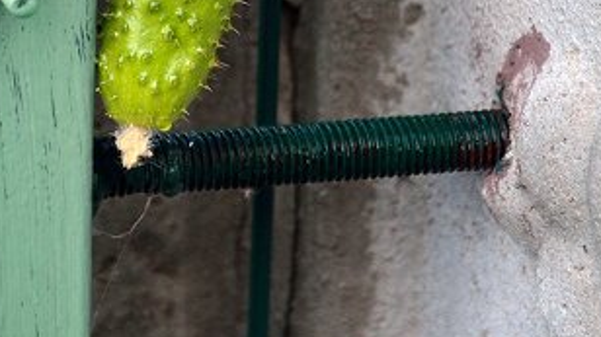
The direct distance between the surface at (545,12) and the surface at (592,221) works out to two inches.
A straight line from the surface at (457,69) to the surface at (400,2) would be one inch long.
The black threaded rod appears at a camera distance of twenty-six inches.
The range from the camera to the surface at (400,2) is twenty-eight inches.
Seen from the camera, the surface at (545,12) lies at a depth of twenty-six inches.
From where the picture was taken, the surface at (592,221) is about twenty-five inches away.
